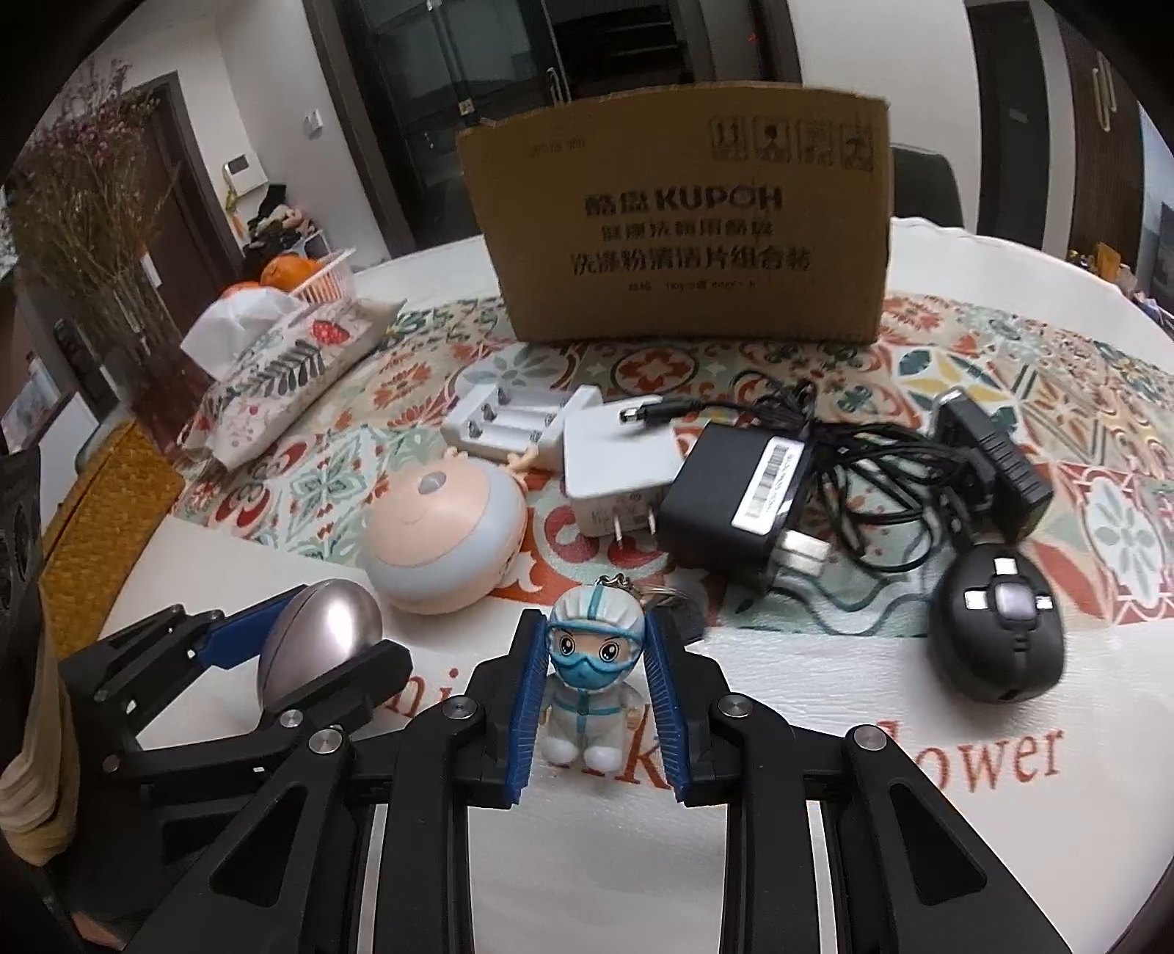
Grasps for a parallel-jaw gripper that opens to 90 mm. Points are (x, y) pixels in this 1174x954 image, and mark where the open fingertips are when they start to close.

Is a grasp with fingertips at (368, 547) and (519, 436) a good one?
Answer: No

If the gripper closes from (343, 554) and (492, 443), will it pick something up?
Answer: No

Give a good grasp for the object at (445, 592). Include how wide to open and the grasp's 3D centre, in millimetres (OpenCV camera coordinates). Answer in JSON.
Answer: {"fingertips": [[368, 616], [542, 484]], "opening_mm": 90, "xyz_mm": [-56, 18, 174]}

